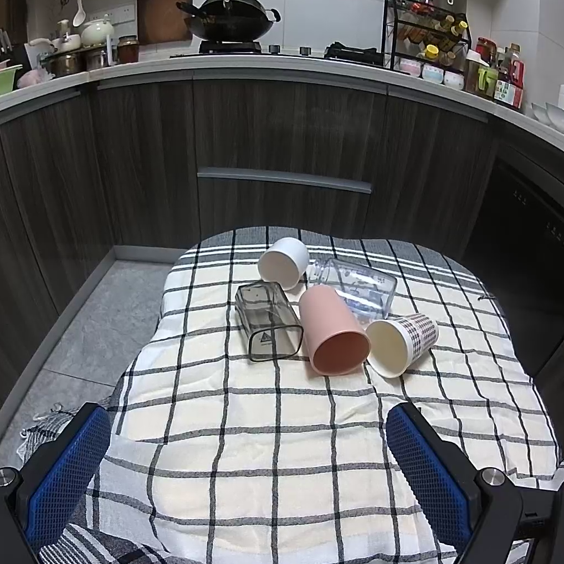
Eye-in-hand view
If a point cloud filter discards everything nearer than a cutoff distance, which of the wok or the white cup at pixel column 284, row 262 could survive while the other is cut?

the wok

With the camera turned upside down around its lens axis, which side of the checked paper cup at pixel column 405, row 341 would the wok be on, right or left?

right

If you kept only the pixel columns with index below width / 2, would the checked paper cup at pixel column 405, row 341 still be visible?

no

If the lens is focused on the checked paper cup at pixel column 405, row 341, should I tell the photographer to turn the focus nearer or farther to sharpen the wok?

farther

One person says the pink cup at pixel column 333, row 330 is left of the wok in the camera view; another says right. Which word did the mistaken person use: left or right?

left

